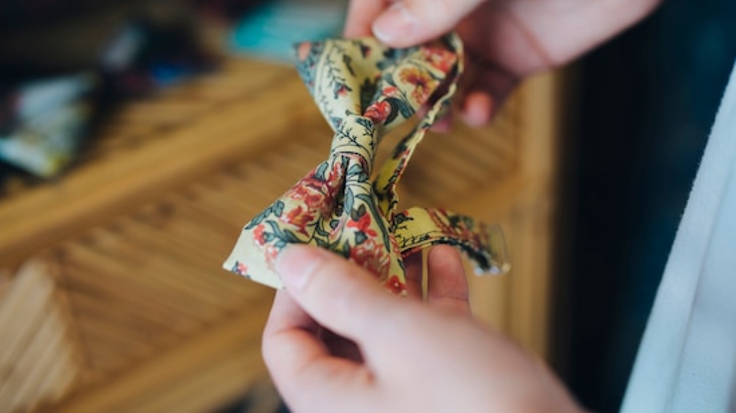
How wide is the bow tie loop, so I know how far to open the claw in millimeters? Answer in JSON.
Answer: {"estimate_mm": 105}
What distance separates the bow tie loop from the camera in millimeters? Answer in JSON.
Answer: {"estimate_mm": 521}
